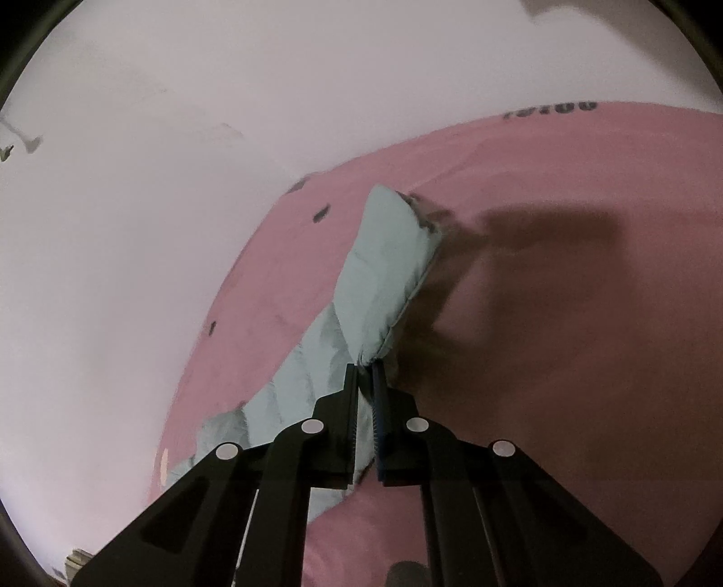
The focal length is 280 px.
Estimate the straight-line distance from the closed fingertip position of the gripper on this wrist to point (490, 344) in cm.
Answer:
7.2

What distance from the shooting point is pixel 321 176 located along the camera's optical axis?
545mm

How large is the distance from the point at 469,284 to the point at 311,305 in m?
0.176

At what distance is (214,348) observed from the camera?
469 millimetres

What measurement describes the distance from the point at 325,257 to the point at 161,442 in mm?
704

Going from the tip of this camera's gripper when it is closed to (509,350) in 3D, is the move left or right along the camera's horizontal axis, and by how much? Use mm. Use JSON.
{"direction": "right", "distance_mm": 77}

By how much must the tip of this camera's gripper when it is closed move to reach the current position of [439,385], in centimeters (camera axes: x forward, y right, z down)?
(2.4, 4.3, 1.2)

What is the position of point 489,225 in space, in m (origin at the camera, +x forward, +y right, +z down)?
(0.182, 0.091, -0.057)

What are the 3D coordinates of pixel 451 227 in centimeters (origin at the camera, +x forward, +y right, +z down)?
(20.9, 6.9, -6.1)

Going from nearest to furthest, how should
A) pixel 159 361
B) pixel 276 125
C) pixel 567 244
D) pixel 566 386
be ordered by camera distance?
pixel 566 386, pixel 567 244, pixel 276 125, pixel 159 361

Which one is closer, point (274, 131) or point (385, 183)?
point (385, 183)

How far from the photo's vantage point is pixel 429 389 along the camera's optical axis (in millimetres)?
156

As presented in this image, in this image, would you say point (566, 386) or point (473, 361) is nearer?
point (566, 386)

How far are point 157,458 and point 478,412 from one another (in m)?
0.864

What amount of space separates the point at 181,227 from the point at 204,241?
0.071 m

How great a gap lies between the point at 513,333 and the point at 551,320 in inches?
0.91

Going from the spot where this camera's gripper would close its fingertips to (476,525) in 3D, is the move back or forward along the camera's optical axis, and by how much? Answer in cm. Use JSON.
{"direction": "back", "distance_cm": 9.0}

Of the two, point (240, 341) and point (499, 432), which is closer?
point (499, 432)

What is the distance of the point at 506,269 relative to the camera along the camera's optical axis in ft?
0.516

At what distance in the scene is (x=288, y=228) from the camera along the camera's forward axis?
0.486 m

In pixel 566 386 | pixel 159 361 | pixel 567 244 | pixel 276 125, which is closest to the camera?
pixel 566 386

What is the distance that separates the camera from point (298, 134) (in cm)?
47.5

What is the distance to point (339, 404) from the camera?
9.0cm

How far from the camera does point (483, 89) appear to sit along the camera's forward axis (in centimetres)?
24.6

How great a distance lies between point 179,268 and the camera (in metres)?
0.561

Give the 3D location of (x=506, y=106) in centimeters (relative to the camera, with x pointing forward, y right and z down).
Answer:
(24.8, 17.8, -24.7)

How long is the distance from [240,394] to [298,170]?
52.9cm
